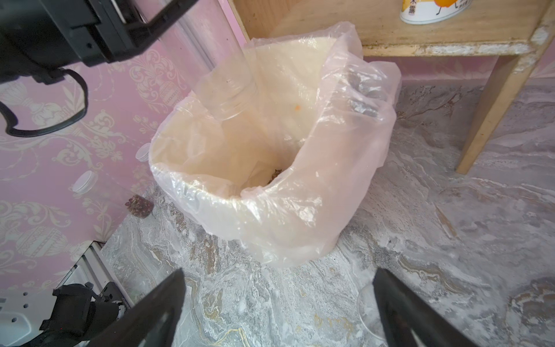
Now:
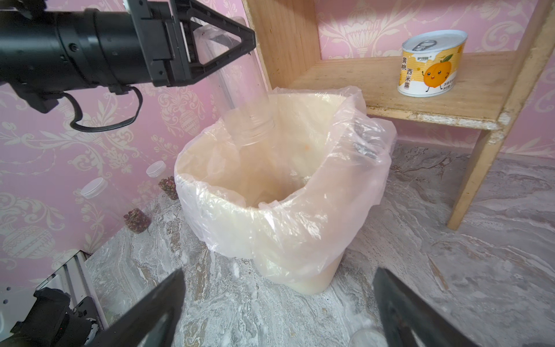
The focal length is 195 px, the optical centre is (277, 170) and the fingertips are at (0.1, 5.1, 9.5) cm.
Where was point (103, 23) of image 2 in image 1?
out of view
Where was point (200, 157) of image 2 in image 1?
[177, 139]
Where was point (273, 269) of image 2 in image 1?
[268, 256]
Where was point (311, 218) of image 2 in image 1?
[302, 203]
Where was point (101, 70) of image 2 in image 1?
[9, 55]
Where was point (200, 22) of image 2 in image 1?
out of view
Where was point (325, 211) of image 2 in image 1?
[318, 192]
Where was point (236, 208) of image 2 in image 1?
[217, 200]
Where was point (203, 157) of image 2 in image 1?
[181, 138]
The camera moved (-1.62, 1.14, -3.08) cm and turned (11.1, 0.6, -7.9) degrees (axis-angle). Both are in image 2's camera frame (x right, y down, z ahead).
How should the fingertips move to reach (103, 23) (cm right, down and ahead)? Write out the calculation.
Same point in image 1: out of view, so can't triangulate
Depth by eye ≈ 16.1 cm
Right of the camera ≈ -14.5 cm
Down from the camera ≈ -11.3 cm
From the fingertips = (right, down, depth) - fingertips = (-14.5, -11.3, 16.1) - (0.1, 5.1, 9.5) = (-14.6, -16.4, 6.6) cm
If I closed now, would that point be between the fingertips? no
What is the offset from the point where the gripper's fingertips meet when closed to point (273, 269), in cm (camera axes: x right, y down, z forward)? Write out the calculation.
Same point in image 1: (268, 256)
Lens distortion: small
Corrected for the turn = (268, 256) rotated by (-11.1, -0.6, 7.9) degrees = (249, 303)
Disparity in y = 303 - 269 = 34 px
Pixels from centre = 303 - 170 = 133 px
Depth = (focal length * move down - pixels from centre * move ahead) / disparity = (195 * 1.14 - 133 * (-3.08)) / 34 = (222.3 - (-409.64)) / 34 = 631.94 / 34 = 18.6 cm
Right of the camera ≈ -0.4 cm
Down from the camera ≈ 8.8 cm
From the fingertips = (right, down, depth) - fingertips = (-0.4, 8.8, 18.6) - (0.1, 5.1, 9.5) = (-0.5, 3.7, 9.1) cm
If I closed now, would that point be between the fingertips? no
